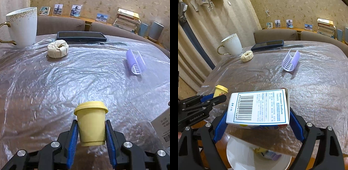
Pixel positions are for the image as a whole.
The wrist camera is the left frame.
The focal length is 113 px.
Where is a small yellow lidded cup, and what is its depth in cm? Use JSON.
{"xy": [91, 129], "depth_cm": 9.7}
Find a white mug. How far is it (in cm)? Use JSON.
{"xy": [23, 27], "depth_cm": 20.3}
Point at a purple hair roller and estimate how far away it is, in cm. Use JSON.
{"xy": [135, 64], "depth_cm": 24.0}
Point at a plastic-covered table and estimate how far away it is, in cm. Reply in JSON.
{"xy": [28, 91], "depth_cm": 17.6}
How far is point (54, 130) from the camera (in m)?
0.146
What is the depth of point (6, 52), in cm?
23.9
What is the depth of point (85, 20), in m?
1.048
